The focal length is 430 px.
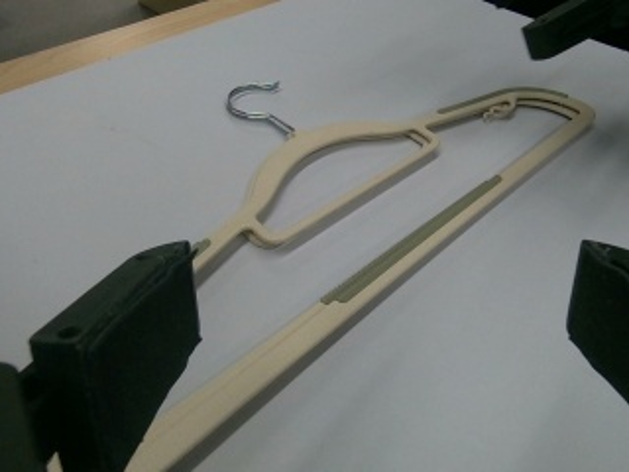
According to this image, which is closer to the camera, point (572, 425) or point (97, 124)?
point (572, 425)

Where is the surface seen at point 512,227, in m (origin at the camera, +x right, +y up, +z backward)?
(0.124, 0.006, -0.260)

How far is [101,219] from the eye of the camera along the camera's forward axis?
0.852 feet

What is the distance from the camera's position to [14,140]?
0.307 metres

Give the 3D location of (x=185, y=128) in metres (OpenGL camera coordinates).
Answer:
(-0.094, 0.079, -0.320)

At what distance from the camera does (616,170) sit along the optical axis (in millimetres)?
296

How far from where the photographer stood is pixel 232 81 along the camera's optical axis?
0.363m

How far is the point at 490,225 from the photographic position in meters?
0.260

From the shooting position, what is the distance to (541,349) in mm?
206

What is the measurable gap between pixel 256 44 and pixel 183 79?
0.086 metres

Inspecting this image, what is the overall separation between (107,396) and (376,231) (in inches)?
8.04

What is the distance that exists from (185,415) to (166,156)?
0.180m

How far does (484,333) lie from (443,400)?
4.3 cm

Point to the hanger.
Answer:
(354,156)

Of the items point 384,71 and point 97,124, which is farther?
point 384,71

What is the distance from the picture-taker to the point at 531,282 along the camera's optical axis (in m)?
0.232

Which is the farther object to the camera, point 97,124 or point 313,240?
point 97,124

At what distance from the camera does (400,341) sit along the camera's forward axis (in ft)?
0.684
